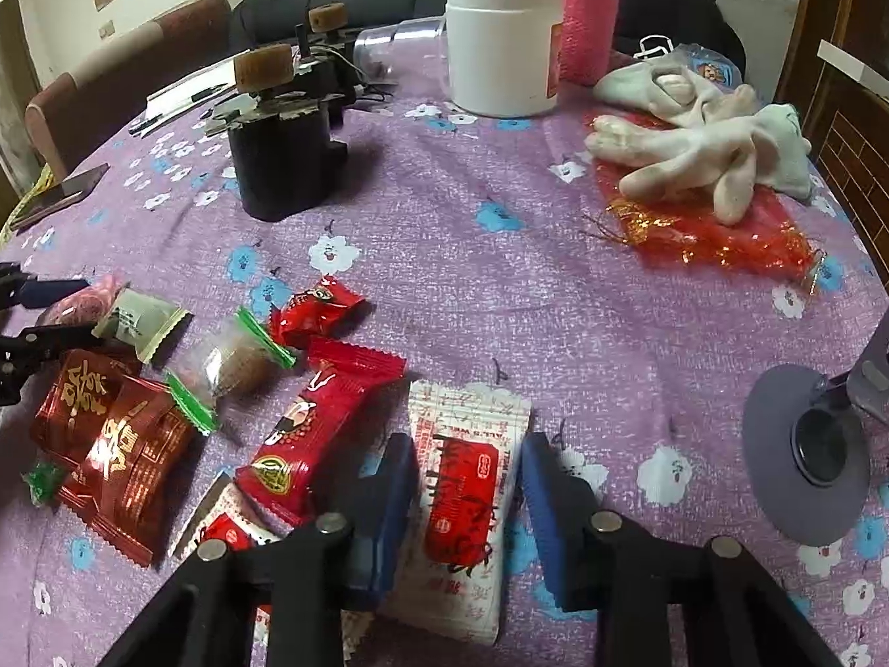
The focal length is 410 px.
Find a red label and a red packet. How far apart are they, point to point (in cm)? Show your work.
Red label: pixel (461, 509), depth: about 10.1 cm
Red packet: pixel (279, 479), depth: about 10.6 cm
Difference in the image plane: about 5.5 cm
Depth difference = 10.6 - 10.1 = 0.5 cm
Total distance = sqrt(difference in the image plane^2 + depth difference^2) = sqrt(5.5^2 + 0.5^2) = 5.5 cm
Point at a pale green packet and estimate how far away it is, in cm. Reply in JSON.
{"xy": [140, 319], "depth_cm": 14.5}
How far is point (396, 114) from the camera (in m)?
0.27
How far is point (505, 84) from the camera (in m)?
0.24
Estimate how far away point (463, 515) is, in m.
0.10
